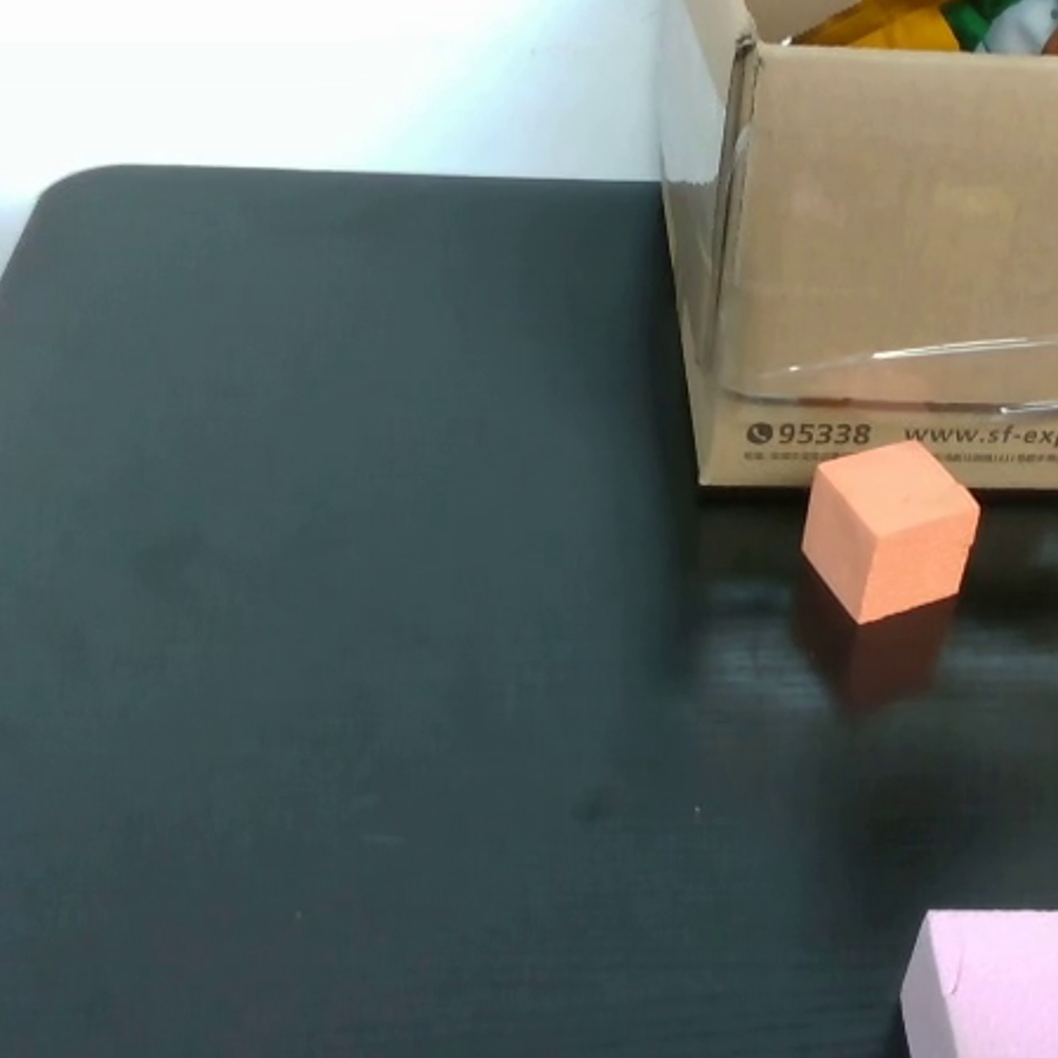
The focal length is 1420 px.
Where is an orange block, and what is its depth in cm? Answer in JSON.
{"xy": [891, 526], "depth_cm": 40.1}
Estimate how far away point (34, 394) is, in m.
0.473
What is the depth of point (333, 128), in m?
0.584
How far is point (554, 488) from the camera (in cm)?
45.5
